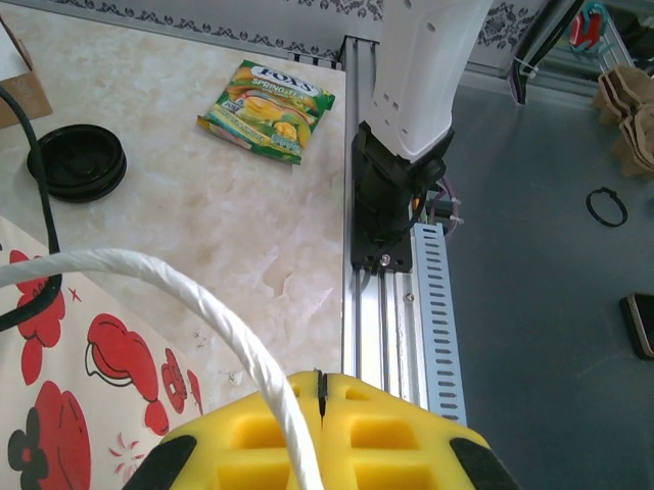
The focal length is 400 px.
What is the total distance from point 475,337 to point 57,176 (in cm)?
47.9

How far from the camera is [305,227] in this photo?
47.0 centimetres

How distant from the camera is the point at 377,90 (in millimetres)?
336

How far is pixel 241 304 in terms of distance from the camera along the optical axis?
0.413 metres

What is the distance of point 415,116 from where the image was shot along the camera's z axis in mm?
322

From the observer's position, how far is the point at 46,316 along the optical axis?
0.163 meters

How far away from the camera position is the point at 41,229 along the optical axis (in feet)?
1.336

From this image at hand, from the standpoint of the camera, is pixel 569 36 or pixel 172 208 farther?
pixel 569 36

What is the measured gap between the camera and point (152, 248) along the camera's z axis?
1.381 feet

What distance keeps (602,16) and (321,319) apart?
830 mm

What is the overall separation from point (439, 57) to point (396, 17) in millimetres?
39

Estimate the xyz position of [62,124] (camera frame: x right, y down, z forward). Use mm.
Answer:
(-304, -147, 469)

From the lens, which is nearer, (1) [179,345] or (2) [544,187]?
(1) [179,345]

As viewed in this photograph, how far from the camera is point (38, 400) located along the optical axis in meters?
0.147

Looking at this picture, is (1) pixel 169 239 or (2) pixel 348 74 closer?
(1) pixel 169 239

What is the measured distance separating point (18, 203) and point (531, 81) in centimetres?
77.9

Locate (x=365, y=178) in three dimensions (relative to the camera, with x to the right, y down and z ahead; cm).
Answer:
(5.2, -8.1, 46.5)

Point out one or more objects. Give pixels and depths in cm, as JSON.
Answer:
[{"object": "bag", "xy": [61, 408], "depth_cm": 15.8}, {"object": "green candy packet", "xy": [267, 110], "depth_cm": 49.8}, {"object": "aluminium rail", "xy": [393, 327], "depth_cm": 43.4}]
